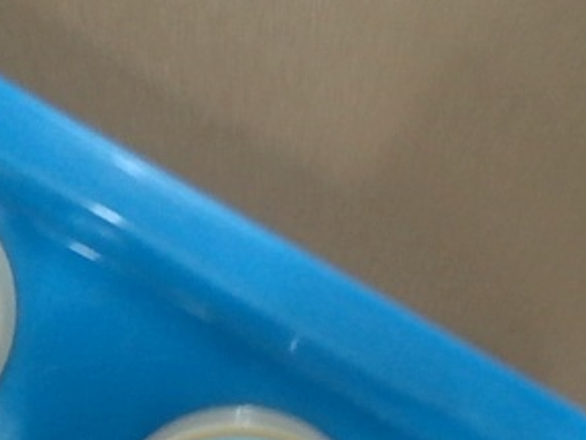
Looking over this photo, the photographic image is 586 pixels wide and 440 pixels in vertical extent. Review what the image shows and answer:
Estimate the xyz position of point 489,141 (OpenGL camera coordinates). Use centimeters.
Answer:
(4.6, 1.8, -18.3)

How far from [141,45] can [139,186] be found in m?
0.046

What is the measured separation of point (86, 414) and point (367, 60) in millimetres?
102

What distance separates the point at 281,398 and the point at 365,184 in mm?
52

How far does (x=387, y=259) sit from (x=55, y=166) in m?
0.077

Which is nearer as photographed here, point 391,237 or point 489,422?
point 489,422

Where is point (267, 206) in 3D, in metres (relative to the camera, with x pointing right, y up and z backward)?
(-0.006, 0.003, -0.181)

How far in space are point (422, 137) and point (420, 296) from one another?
1.45 inches

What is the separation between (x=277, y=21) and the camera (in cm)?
17.9

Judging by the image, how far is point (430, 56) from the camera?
18.1 centimetres

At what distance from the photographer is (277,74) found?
0.590 ft

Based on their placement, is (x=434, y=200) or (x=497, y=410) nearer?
(x=497, y=410)

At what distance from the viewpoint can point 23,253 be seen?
0.573 feet

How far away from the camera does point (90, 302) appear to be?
0.176m

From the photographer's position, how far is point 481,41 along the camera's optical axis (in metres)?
0.182

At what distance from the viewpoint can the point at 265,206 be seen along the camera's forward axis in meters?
0.180

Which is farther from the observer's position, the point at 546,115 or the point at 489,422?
the point at 546,115

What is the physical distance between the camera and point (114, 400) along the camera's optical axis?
17.7cm

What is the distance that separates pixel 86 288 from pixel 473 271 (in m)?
0.088

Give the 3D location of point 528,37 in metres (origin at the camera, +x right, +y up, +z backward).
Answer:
(0.055, 0.042, -0.182)

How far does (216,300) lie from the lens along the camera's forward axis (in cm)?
15.5
